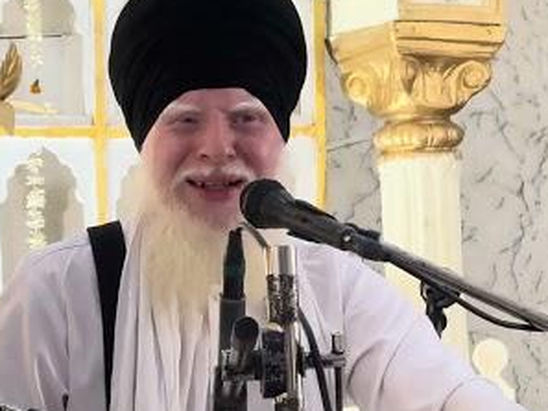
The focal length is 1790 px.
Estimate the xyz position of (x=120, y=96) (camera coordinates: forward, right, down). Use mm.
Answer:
(3139, -269, -191)

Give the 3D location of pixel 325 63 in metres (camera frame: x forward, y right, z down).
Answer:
(5.00, 0.14, -0.40)

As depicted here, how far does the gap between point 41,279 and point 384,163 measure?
2098 millimetres

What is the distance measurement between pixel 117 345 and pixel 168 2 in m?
0.61

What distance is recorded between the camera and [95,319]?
290 cm

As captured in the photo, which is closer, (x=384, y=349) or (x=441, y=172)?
(x=384, y=349)

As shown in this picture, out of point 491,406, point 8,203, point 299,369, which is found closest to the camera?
point 299,369

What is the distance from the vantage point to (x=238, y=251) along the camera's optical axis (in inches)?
90.0

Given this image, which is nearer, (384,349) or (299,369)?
(299,369)

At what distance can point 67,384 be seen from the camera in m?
2.85

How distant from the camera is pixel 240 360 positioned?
2.14 metres

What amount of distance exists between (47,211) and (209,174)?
1834 mm

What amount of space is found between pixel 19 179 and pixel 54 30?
1.37ft

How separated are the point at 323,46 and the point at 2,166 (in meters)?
0.95

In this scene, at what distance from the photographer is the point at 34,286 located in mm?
2855

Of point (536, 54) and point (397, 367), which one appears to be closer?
point (397, 367)

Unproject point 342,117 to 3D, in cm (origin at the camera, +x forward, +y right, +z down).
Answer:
(501, 19, -25)

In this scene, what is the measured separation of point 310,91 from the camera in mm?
5015

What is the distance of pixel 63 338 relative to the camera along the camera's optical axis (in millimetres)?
2858

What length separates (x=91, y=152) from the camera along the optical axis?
4768mm

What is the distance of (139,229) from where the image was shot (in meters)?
3.05

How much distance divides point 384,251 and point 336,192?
9.33 ft

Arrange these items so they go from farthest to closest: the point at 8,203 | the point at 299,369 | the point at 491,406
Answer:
the point at 8,203 > the point at 491,406 > the point at 299,369
